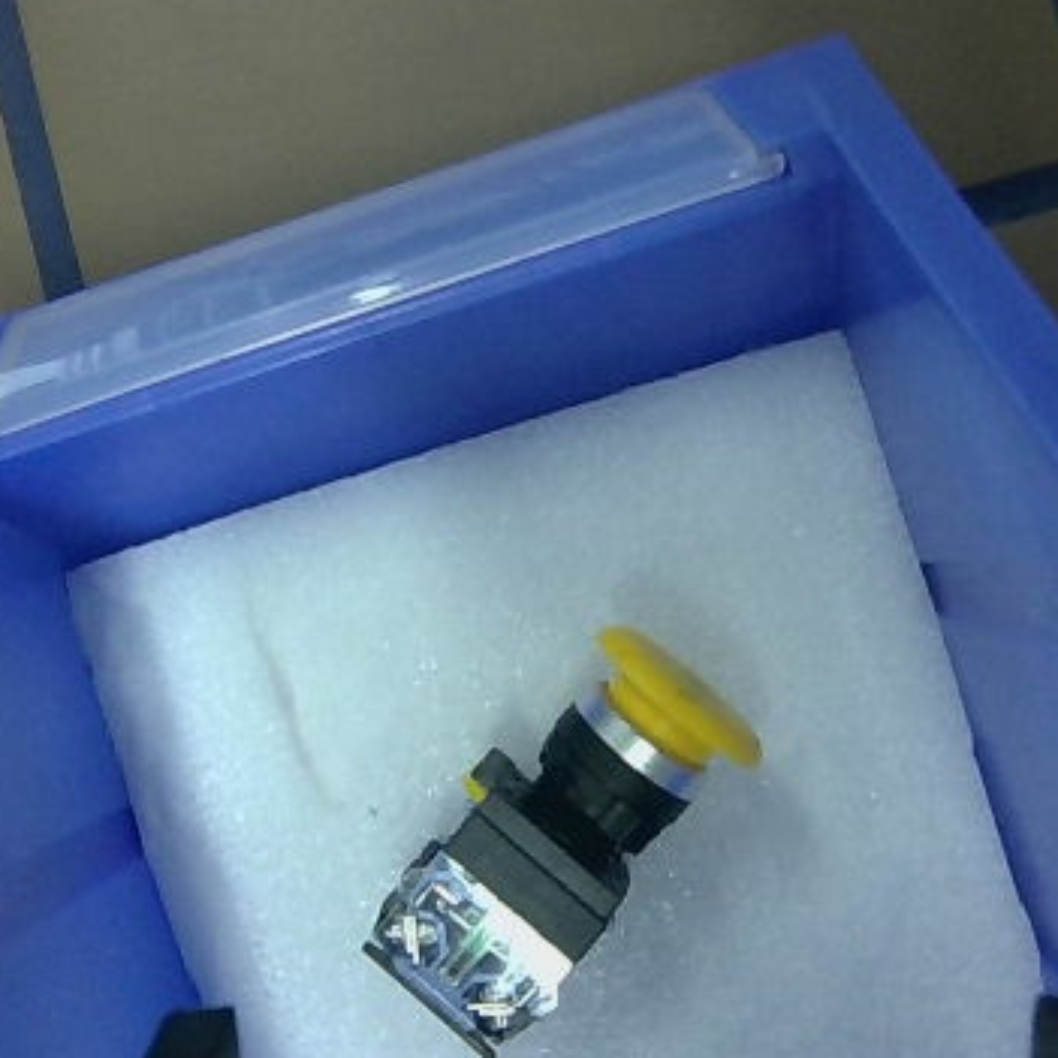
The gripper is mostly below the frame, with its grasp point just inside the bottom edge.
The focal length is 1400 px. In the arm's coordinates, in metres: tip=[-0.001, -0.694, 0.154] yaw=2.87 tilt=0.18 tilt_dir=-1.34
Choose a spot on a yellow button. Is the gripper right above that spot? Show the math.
Yellow button: pixel (571, 827)
Spot straight below the gripper: (638, 874)
Gap right in the picture ≈ -0.012 m
Gap up in the picture ≈ 0.010 m
Picture right, in the arm's axes = (cos(yaw), sin(yaw)) = (cos(2.87), sin(2.87)) = (-0.963, 0.268)
Picture up, in the arm's axes = (-sin(yaw), cos(yaw)) = (-0.268, -0.963)
Move = gap right * picture right + gap up * picture up = -0.012 * (-0.963, 0.268) + 0.010 * (-0.268, -0.963) = (0.009, -0.013) m
Target = tip + move = (-0.001, -0.694) + (0.009, -0.013) = (0.008, -0.707) m
Length of the move = sqrt(0.009^2 + (-0.013)^2) = 0.016 m
Lined up (within 0.02 m)? 0.016 < 0.02, so yes
